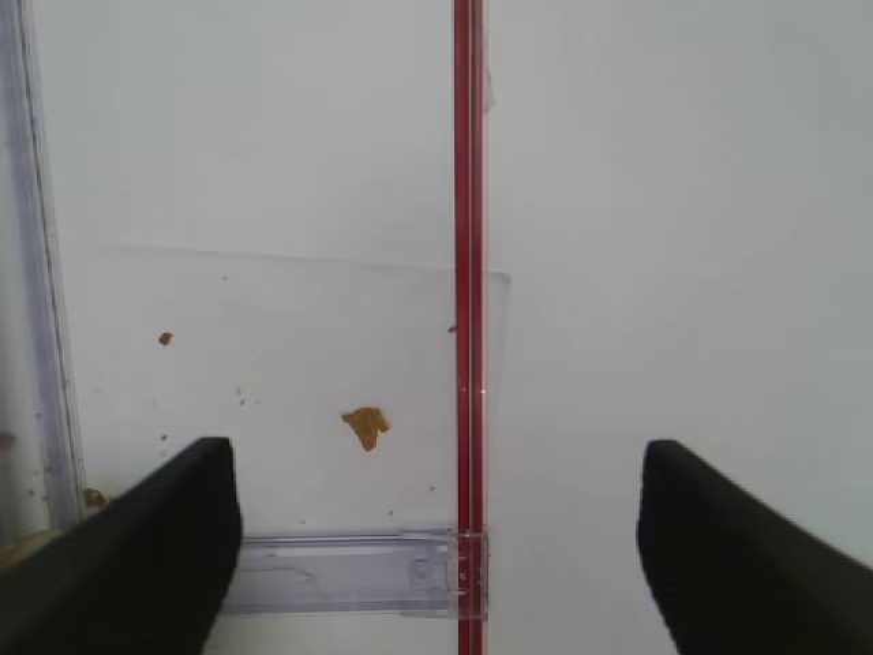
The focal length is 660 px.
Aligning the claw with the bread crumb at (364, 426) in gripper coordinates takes 2.9 centimeters left and 6.9 centimeters down.
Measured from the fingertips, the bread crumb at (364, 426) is 15.3 centimeters away.
